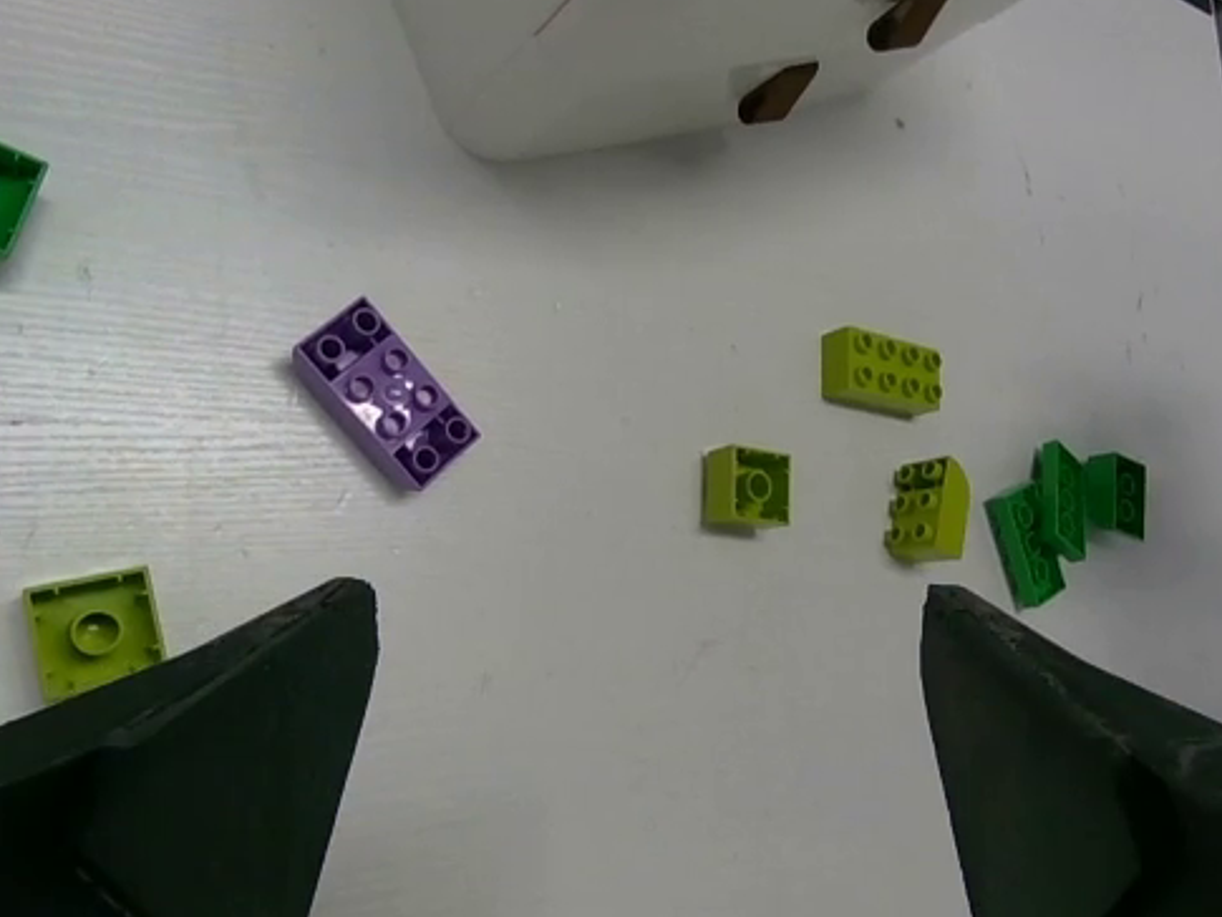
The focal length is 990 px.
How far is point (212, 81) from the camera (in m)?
0.339
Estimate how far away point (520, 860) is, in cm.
36.6
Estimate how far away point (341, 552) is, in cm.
34.4
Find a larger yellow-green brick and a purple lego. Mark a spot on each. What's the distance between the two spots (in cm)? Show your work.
Larger yellow-green brick: pixel (875, 371), depth ≈ 47.6 cm
Purple lego: pixel (359, 369), depth ≈ 33.7 cm
Difference across the image ≈ 20.4 cm
Depth difference = 47.6 - 33.7 = 13.9 cm
Straight-line distance = √(difference across the image² + depth difference²) = √(20.4² + 13.9²) = 24.7 cm
